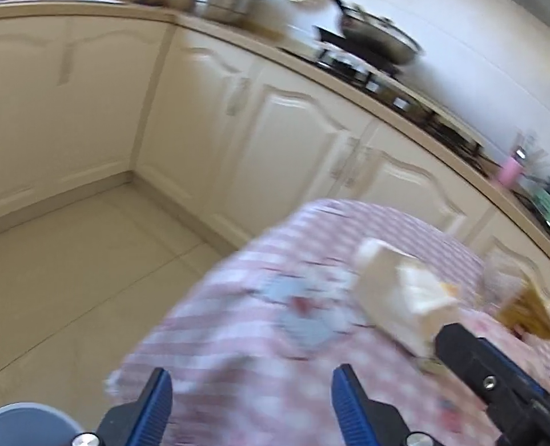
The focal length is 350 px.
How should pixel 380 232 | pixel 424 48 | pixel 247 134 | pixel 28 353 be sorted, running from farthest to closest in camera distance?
pixel 424 48 → pixel 247 134 → pixel 28 353 → pixel 380 232

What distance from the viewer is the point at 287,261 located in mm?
290

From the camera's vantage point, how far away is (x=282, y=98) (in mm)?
1049

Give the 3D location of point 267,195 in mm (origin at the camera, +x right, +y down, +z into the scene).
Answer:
(-24, -92, 1188)

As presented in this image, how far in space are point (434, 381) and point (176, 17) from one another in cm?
133.1

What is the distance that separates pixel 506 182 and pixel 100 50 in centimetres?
147.7

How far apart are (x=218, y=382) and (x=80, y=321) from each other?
835 mm

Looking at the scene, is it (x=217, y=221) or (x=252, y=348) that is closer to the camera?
(x=252, y=348)

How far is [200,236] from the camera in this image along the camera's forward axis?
139.5 centimetres

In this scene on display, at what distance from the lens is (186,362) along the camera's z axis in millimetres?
296

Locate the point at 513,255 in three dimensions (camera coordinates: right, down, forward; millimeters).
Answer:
(685, 59, 839)

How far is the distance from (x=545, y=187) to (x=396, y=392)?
1.277 m

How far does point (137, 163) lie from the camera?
143.3 centimetres

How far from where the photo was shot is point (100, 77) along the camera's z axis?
1.008 m

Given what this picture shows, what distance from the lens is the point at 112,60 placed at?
1.003 m

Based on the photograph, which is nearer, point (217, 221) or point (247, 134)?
point (247, 134)

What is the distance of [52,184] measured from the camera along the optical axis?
3.598 feet

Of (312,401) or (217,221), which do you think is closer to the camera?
(312,401)

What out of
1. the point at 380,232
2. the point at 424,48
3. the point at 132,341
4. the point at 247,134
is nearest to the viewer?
the point at 380,232

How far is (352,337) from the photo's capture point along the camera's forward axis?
0.815ft

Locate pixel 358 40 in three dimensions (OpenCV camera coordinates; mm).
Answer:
(291, -640, 1081)

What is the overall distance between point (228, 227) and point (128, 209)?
43.3cm

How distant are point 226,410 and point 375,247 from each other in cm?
17.2
